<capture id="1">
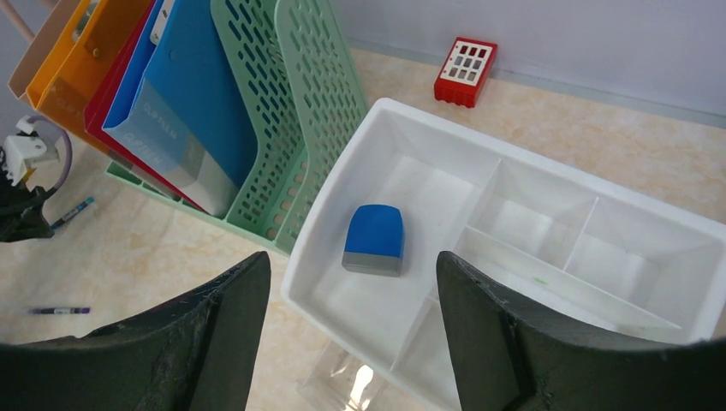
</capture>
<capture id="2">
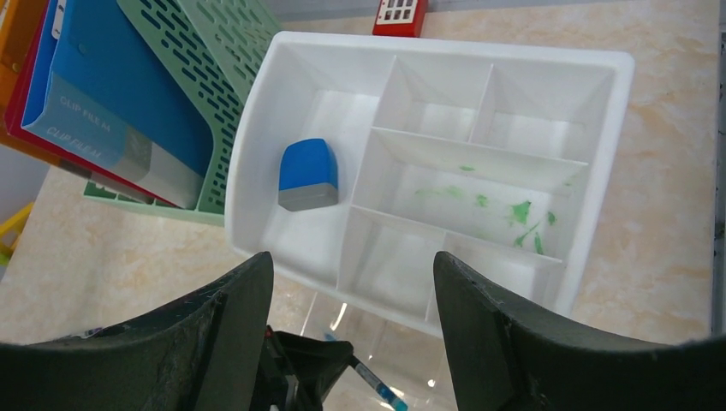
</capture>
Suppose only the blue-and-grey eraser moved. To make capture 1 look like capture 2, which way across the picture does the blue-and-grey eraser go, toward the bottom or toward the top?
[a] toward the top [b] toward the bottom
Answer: a
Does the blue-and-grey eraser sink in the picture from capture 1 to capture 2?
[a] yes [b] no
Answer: b
